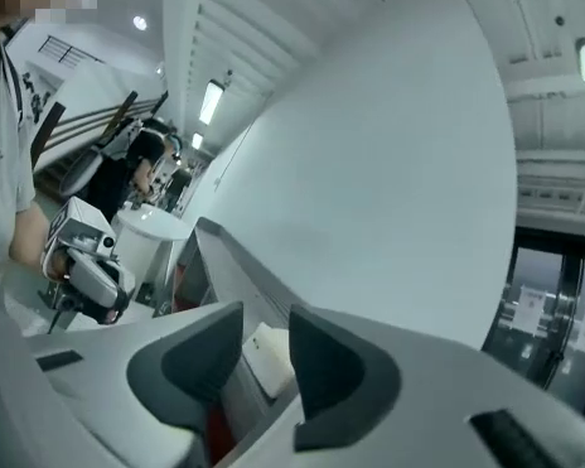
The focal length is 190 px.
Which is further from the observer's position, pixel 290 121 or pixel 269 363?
pixel 290 121

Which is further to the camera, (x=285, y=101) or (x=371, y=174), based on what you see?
(x=285, y=101)

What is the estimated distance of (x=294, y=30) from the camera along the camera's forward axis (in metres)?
0.82

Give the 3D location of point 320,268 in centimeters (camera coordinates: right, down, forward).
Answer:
(5.3, 6.4, 35.8)

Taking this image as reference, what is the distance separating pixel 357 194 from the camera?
0.36 meters

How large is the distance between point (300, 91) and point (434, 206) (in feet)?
3.58

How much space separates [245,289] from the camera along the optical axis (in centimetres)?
38.4

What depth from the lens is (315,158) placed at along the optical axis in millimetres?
531

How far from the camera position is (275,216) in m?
0.57

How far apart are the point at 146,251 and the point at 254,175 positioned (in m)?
0.90

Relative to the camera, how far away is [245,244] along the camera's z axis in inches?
25.64

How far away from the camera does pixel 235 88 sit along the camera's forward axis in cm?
183.4

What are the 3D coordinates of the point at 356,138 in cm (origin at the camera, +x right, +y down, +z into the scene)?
(16.0, -22.9, 41.8)

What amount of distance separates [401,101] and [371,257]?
0.35 metres

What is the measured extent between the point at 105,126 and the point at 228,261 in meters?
4.57

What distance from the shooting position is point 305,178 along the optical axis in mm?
529

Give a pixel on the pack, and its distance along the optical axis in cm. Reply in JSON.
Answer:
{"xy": [270, 353], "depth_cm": 17.1}
